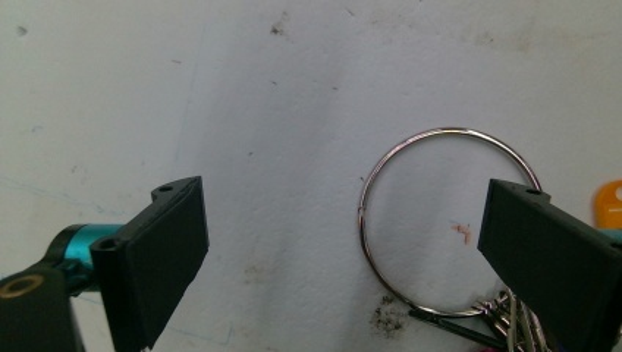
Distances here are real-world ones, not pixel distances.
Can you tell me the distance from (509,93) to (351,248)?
105 millimetres

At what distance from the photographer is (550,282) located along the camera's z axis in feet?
0.235

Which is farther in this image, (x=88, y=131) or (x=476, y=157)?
(x=88, y=131)

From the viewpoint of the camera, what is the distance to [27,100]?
0.612 ft

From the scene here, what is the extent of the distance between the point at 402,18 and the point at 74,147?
0.194m

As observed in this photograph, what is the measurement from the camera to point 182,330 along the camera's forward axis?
0.570ft

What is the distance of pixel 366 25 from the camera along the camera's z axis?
157mm

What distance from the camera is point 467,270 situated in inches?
5.98

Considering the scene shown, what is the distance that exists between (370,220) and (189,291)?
105 millimetres

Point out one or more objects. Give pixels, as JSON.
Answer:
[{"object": "key ring", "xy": [448, 220]}]

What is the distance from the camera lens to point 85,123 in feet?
0.594

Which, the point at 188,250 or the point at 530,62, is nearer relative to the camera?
the point at 188,250

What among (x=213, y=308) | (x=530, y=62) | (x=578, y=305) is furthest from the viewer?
(x=213, y=308)

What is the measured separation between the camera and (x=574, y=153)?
0.144 m

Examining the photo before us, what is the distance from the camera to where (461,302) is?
15.2cm

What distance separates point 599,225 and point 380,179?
0.099 metres

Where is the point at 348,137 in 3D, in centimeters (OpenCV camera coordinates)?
(1.9, -1.9, 15.9)

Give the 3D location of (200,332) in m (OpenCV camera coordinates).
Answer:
(-0.060, 0.085, 0.172)
